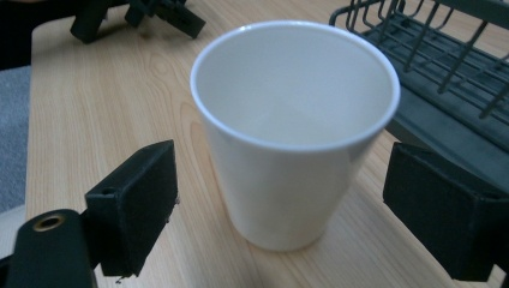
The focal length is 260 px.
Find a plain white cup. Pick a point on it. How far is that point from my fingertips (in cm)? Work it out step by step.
Where the fingertips would meet: at (274, 159), depth ~ 11.2 cm
Plain white cup: at (295, 84), depth ~ 13.0 cm
Forward = object depth - fingertip depth = 13.0 - 11.2 = 1.8 cm
Right of the fingertips ~ 1.2 cm
Down from the fingertips ~ -3.6 cm
Straight-line distance = sqrt(forward**2 + right**2 + down**2) = sqrt(1.8**2 + 1.2**2 + (-3.6)**2) = 4.2 cm
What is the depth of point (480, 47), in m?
0.286
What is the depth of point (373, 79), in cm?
10.1
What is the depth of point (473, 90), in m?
0.193
